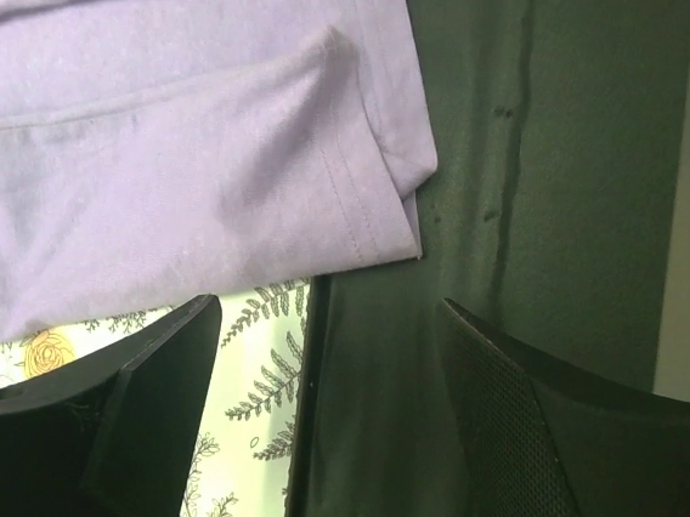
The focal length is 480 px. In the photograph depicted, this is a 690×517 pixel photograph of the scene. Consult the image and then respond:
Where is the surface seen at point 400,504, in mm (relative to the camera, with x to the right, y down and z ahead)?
(21, 93, 180)

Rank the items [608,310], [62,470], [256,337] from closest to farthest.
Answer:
[62,470] → [608,310] → [256,337]

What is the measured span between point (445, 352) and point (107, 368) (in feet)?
0.292

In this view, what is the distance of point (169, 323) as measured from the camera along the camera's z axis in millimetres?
116

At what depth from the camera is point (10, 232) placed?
207 mm

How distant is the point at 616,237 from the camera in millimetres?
168

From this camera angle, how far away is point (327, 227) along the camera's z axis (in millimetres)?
167

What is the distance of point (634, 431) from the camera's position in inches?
2.11

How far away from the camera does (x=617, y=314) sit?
0.168 meters

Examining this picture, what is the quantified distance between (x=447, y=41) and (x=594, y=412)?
0.495ft

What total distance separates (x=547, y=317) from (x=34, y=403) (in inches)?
6.17

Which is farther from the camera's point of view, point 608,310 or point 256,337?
point 256,337

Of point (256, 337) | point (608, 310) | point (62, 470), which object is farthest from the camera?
point (256, 337)

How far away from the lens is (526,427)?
0.082m

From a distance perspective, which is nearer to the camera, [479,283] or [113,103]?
[479,283]

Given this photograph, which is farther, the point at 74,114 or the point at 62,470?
the point at 74,114

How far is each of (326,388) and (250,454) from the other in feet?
0.138

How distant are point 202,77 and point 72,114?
0.061 metres

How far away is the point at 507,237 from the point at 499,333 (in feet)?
0.223

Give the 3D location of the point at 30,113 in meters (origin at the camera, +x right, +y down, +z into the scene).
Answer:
(-0.140, -0.065, 0.205)

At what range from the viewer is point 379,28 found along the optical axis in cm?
17.9

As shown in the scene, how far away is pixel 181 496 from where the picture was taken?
11.7 cm

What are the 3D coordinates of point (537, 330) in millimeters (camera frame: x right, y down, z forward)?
(68, 26, 172)
